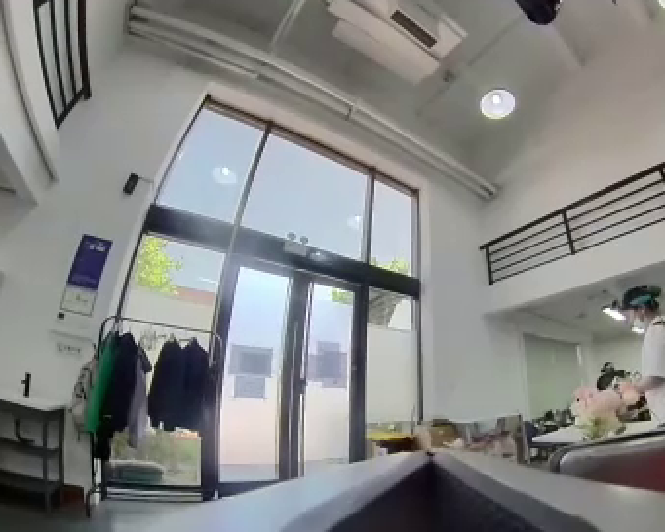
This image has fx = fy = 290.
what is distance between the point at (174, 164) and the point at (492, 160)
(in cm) 519.0 centimeters
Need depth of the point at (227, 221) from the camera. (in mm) 3455 millimeters
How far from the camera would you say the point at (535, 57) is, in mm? 3555 millimeters
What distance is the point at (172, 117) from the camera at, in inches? 125.4 inches
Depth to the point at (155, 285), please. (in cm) 291.9 centimeters
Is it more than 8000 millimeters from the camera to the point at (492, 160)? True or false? false
